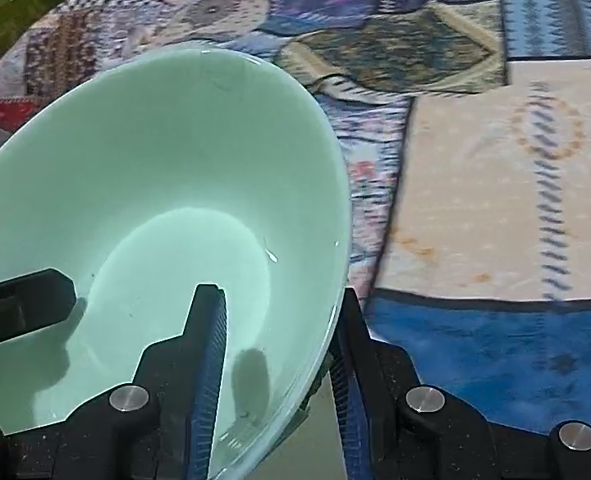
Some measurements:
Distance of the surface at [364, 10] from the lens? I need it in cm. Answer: Roughly 55.9cm.
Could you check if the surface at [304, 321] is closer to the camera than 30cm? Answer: Yes.
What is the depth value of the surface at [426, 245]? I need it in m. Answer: Roughly 0.291m.
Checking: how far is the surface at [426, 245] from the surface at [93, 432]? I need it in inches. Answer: Roughly 9.7in.
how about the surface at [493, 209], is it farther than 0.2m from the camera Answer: Yes.
